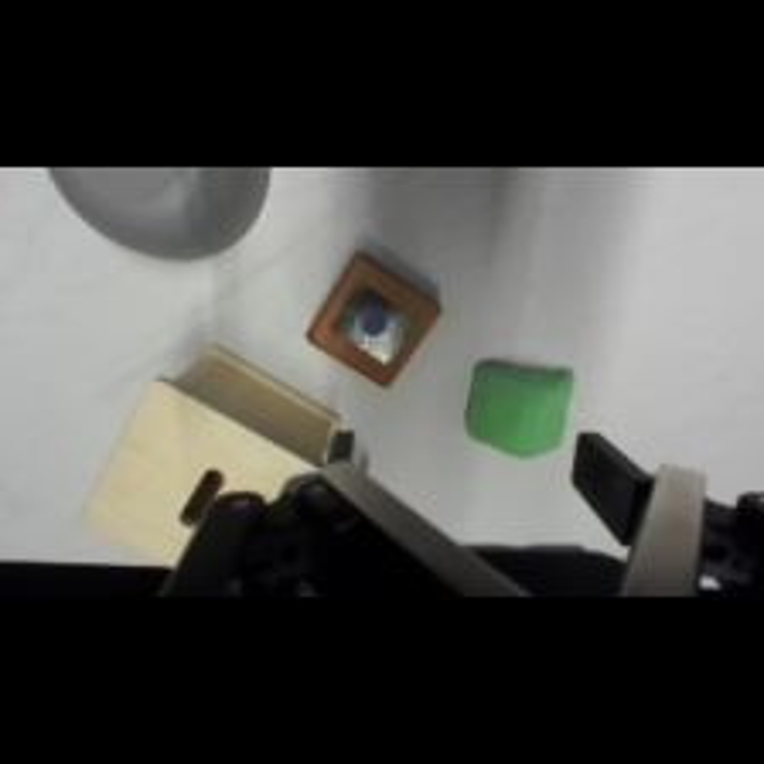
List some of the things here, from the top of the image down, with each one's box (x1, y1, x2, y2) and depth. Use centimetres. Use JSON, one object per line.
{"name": "gray bowl", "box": [51, 167, 269, 259], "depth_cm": 31.7}
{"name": "brown square object", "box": [307, 256, 443, 389], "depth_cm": 34.6}
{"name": "green block", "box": [467, 362, 576, 457], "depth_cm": 38.7}

